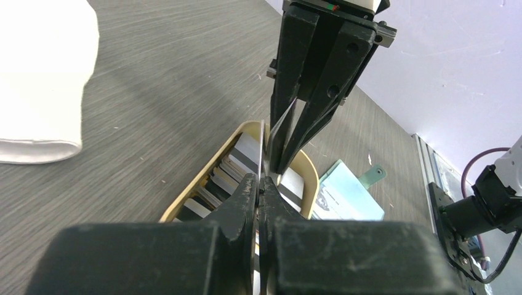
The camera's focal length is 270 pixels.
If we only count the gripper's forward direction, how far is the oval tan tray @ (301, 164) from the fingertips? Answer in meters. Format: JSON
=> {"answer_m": 0.091}
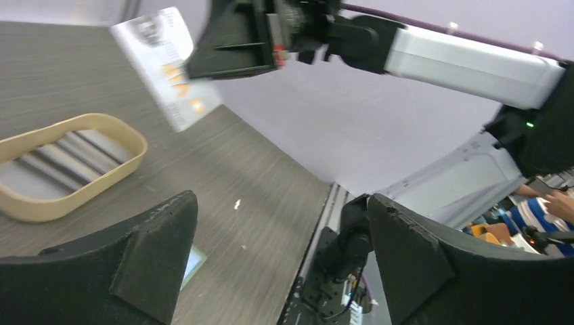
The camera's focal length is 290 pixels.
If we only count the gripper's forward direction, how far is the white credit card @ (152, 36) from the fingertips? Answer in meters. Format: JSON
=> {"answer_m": 0.129}
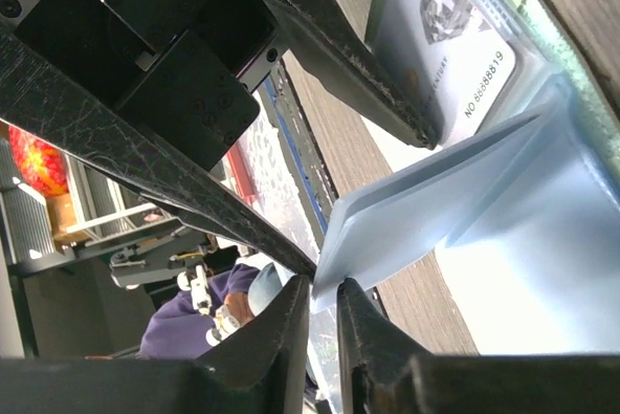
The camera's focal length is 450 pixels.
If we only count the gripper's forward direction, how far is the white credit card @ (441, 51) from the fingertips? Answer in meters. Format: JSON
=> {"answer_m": 0.045}
